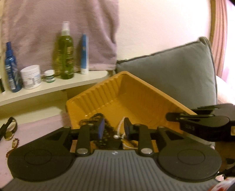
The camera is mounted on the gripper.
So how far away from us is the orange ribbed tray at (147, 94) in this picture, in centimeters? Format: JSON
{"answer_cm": 26.7}

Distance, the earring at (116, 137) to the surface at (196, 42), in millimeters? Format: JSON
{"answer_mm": 377}

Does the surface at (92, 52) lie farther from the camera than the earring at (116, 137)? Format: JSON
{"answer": true}

